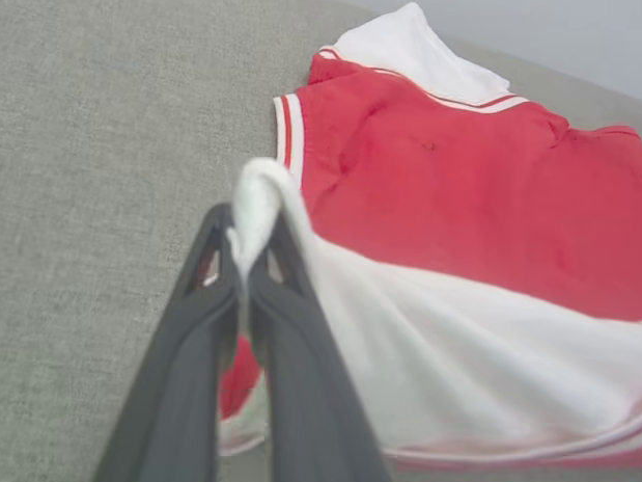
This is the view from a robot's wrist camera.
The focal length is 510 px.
Distance of the surface at (410,219) from the lens? -> approximately 27.9 centimeters
Determine whether the surface at (626,305) is positioned farther from the camera than the surface at (43,55). -> yep
Estimate depth: the surface at (531,477). -> approximately 24.4 centimeters
How much distance separates the camera from the surface at (96,92)? -> approximately 26.1 centimeters
Find the depth of the surface at (33,112). -> approximately 23.9 centimeters
Distance between the surface at (43,55) and the surface at (108,241) please -> approximately 13.1 centimeters
How far off is the surface at (531,477) from the surface at (33,112)? -> approximately 29.0 centimeters
How far away from the viewer does the surface at (108,241) sit? -> approximately 21.6 centimeters
